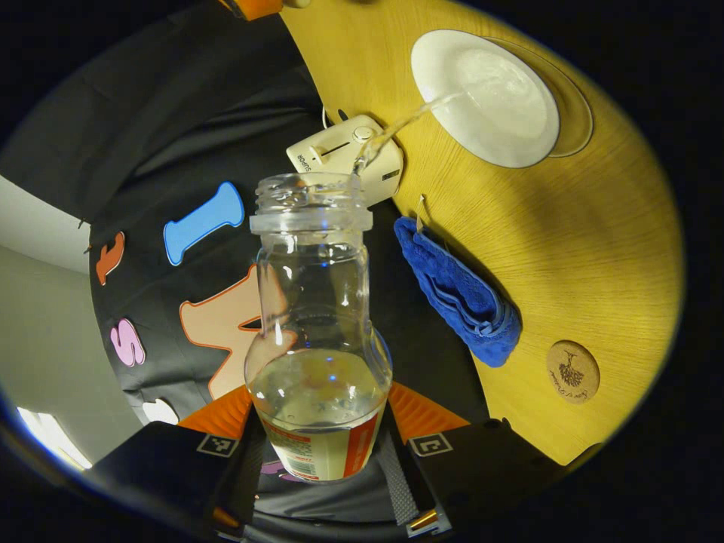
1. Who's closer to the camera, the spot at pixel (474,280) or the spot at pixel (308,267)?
The spot at pixel (308,267).
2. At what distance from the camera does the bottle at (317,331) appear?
0.084 m.
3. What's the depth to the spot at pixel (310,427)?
0.073 m.
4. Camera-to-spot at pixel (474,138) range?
0.178 m.
